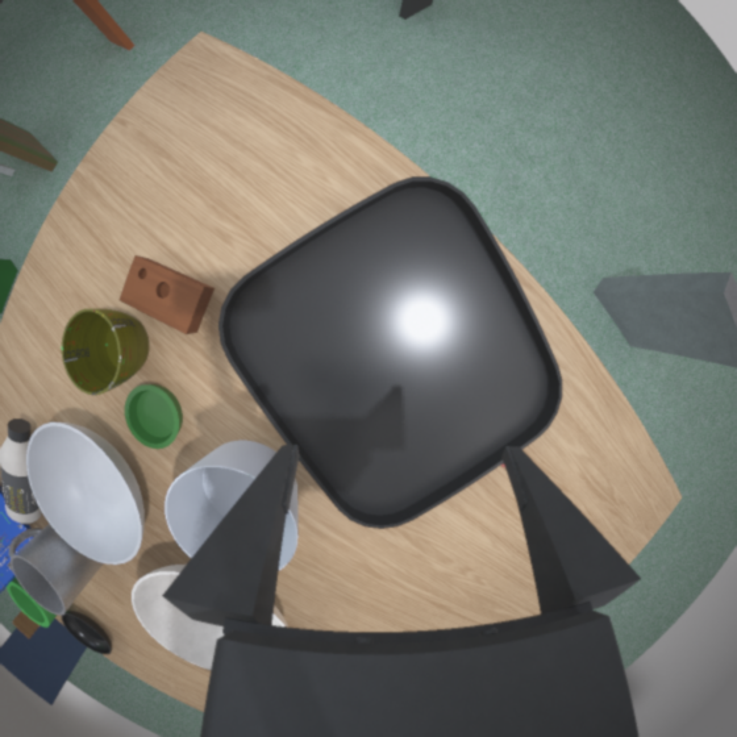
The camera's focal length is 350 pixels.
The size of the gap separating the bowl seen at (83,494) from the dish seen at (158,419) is 2 centimeters.
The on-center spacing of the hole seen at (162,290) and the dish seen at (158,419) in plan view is 11 centimeters.
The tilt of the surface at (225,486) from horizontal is 0 degrees.
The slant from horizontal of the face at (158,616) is 59 degrees.
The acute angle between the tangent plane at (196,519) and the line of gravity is 6 degrees.
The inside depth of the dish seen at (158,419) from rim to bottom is 1 centimeter.
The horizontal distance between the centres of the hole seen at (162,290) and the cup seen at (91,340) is 7 centimeters.
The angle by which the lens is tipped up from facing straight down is 11 degrees.
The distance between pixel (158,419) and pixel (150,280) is 12 centimeters.
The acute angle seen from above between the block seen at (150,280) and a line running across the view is 26 degrees.
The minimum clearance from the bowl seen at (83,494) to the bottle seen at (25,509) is 2 centimeters.
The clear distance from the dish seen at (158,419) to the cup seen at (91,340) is 1 centimeter.
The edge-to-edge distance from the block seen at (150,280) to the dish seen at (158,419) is 5 centimeters.
